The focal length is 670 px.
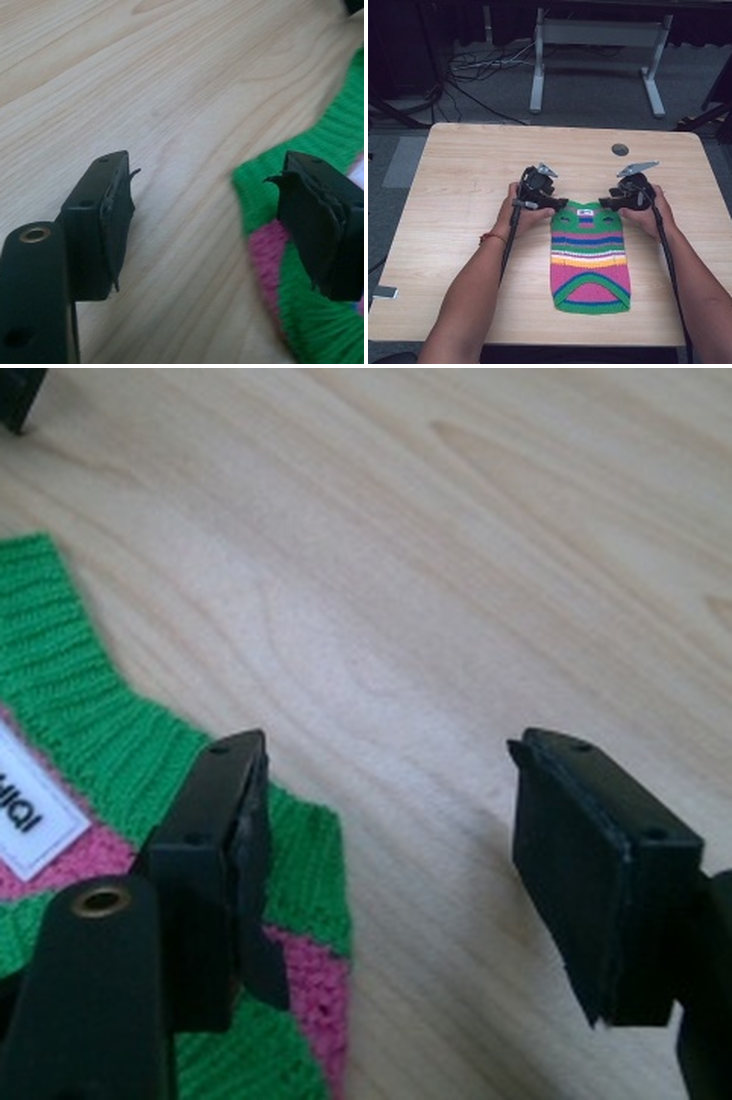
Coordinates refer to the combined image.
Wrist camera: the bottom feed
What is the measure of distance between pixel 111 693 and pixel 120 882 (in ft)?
0.229

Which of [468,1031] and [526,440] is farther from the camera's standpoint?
[526,440]

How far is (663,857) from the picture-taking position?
0.066 metres

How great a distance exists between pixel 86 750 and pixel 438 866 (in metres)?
0.066

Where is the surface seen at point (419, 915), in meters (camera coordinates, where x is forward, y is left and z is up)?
(0.113, -0.009, -0.031)

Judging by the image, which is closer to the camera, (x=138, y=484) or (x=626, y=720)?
(x=626, y=720)

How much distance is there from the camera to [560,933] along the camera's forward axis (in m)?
0.083

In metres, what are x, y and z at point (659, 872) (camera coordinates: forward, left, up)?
(0.067, -0.029, -0.014)

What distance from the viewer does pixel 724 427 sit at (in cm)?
16.3

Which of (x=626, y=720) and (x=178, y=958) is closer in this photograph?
(x=178, y=958)

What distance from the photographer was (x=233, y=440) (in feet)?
0.534

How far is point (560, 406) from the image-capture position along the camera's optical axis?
6.56 inches

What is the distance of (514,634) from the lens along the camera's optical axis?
0.137m

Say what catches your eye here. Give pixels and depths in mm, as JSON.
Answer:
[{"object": "white label", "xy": [5, 783], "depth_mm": 113}]

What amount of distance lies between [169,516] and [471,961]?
116mm

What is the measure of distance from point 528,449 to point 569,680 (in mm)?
64

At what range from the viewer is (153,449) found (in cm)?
16.2

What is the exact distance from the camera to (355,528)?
0.150m
